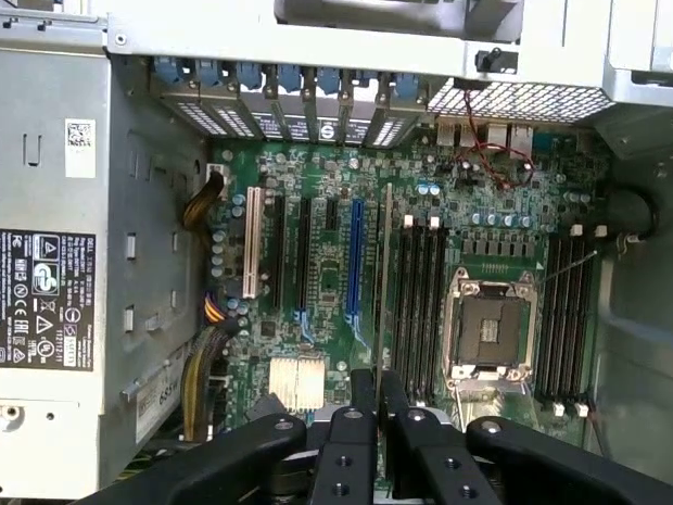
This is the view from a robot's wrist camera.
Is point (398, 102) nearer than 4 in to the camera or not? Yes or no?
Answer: No.
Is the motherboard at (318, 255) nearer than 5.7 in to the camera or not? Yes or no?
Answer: No.
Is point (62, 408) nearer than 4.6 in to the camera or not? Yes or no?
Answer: No.
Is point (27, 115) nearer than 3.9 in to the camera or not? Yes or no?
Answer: No.
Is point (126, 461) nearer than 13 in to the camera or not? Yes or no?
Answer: Yes.
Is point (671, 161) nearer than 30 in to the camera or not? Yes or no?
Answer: Yes.
